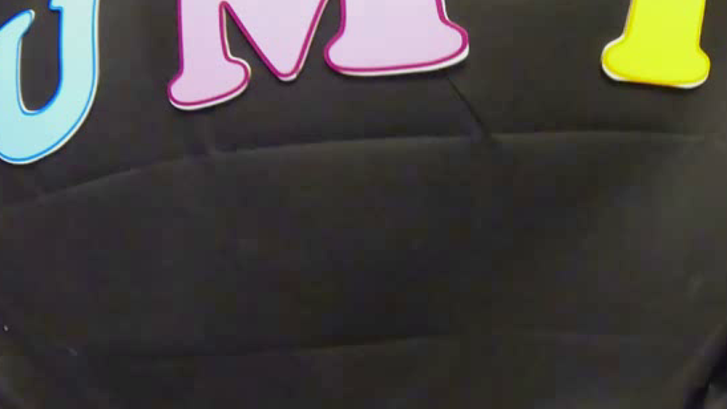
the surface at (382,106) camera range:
485 millimetres
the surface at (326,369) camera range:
646 millimetres
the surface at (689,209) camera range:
465 millimetres
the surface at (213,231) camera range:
573 millimetres
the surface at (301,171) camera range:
527 millimetres
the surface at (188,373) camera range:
687 millimetres
